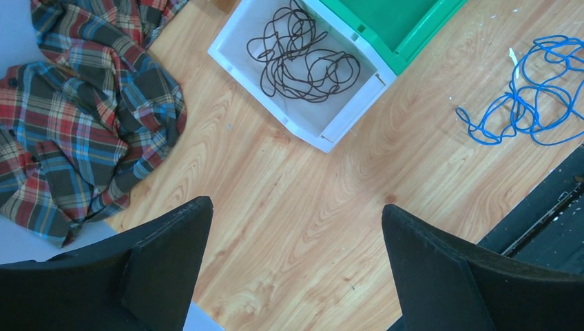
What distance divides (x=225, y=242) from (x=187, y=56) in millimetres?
287

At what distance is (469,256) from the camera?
81mm

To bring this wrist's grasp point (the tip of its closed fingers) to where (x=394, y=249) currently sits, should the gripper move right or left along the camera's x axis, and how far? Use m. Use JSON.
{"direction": "right", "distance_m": 0.042}

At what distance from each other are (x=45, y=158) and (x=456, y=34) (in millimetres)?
593

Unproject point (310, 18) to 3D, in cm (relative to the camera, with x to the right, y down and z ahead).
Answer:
(1.6, -18.8, 37.2)

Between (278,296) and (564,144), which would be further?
(278,296)

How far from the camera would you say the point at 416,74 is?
1.173 ft

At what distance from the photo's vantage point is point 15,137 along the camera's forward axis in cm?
47.2

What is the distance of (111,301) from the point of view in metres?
0.07

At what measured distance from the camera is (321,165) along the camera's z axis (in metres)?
0.41

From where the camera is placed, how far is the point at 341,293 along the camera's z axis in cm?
42.7

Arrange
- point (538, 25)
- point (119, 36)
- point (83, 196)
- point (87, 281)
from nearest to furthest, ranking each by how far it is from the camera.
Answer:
point (87, 281)
point (538, 25)
point (119, 36)
point (83, 196)

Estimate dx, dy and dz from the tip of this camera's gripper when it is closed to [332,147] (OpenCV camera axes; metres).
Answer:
(0.045, -0.045, 0.219)

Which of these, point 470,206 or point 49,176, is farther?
point 49,176

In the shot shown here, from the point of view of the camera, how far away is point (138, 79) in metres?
0.44

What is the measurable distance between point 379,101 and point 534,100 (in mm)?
168

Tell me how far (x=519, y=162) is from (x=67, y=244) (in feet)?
2.24

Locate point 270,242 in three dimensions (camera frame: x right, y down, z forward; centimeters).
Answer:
(-4.0, 11.1, 44.6)

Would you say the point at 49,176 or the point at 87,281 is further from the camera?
the point at 49,176

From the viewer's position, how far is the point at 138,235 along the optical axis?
0.09 metres

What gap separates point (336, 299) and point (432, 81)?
1.056ft

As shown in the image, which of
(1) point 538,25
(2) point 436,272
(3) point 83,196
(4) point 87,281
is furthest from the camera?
(3) point 83,196

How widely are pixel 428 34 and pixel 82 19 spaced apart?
50.0cm

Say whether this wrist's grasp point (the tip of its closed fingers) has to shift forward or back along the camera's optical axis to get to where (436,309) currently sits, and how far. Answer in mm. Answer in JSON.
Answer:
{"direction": "back", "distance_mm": 61}

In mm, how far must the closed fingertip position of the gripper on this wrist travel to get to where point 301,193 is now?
272

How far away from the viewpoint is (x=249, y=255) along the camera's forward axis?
0.46 m

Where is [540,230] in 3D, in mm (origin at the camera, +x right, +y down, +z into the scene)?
(289, 74, 349)
